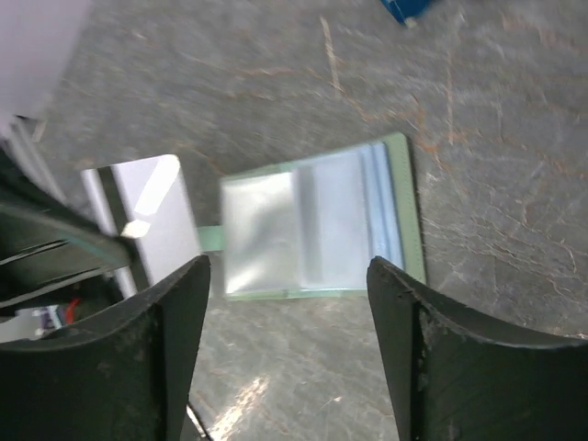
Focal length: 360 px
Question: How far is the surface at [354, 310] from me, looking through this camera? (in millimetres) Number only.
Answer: 250

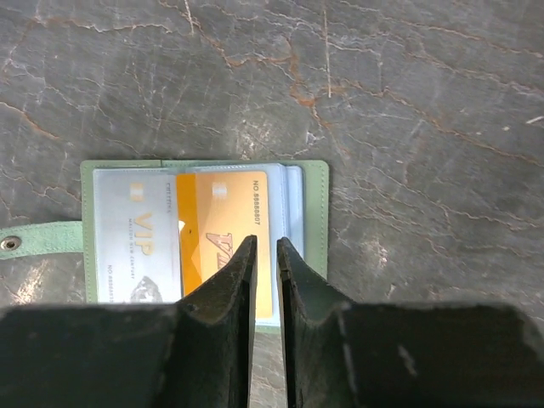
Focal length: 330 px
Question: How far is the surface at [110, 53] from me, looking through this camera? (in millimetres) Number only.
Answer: 207

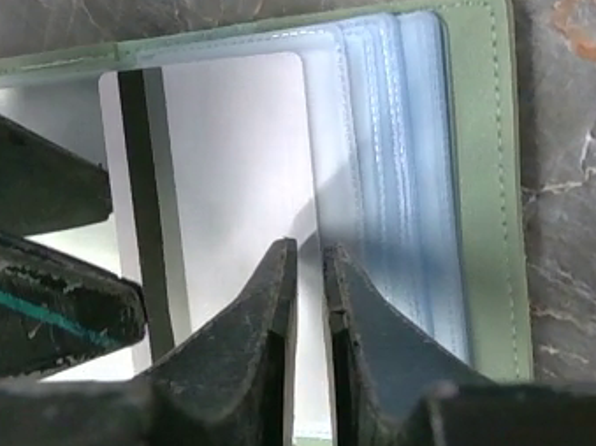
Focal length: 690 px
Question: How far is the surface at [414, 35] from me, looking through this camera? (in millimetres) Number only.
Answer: 140

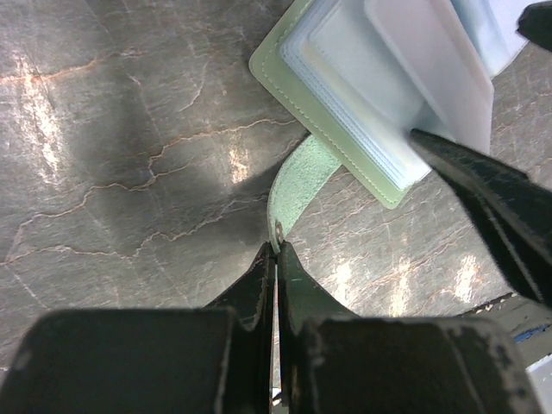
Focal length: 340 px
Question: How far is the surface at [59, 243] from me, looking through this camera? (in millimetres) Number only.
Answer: 119

